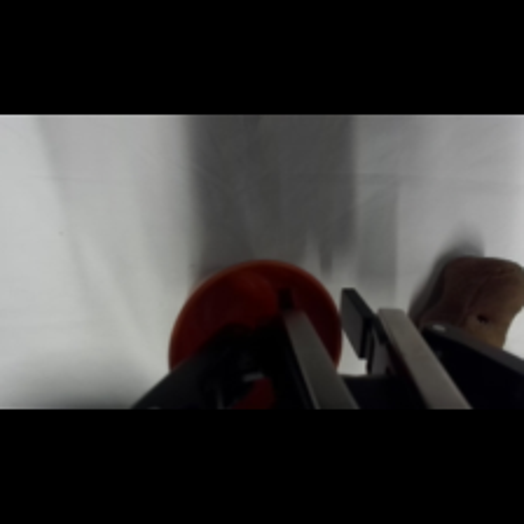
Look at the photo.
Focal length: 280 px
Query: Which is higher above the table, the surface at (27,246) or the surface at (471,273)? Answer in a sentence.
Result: It's the surface at (471,273).
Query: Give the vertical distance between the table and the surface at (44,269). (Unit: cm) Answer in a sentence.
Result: Its height is 0.0 centimetres.
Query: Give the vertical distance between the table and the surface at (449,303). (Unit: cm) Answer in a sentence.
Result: Its height is 2.5 centimetres.
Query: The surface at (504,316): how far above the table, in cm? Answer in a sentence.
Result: It's 4.2 centimetres up.
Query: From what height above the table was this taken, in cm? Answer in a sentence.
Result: It's 19.4 centimetres up.
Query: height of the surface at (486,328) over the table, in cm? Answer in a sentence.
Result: Its height is 4.3 centimetres.
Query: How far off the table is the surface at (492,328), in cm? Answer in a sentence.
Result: It's 4.4 centimetres up.
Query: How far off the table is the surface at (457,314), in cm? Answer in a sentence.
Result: Its height is 3.2 centimetres.
